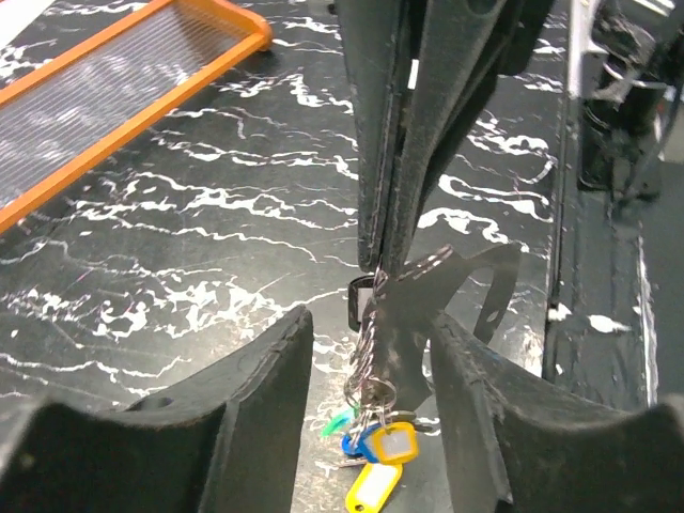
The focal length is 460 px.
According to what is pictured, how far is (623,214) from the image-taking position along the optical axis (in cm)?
38.3

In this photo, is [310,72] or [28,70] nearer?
[310,72]

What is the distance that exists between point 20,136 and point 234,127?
232mm

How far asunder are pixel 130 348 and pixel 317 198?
20.0cm

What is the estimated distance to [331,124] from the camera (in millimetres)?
485

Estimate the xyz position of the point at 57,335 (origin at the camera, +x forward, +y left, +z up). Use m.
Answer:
(0.388, 0.230, -0.064)

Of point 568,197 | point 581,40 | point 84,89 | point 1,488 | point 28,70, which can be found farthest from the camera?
point 28,70

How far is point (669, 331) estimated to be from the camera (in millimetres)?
322

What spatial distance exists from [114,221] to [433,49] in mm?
414

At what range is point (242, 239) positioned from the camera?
0.42m

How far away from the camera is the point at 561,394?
0.255ft

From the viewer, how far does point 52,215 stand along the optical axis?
0.46m

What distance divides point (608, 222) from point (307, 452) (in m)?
0.31

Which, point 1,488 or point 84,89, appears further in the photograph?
point 84,89

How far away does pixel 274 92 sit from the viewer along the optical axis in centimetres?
52.5

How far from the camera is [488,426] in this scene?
0.07 metres

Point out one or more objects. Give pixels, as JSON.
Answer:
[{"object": "hanging ring", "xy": [371, 321]}, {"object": "silvery keyring", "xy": [368, 358]}]

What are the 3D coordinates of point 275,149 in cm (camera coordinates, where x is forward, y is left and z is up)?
(47.5, 6.7, 10.9)
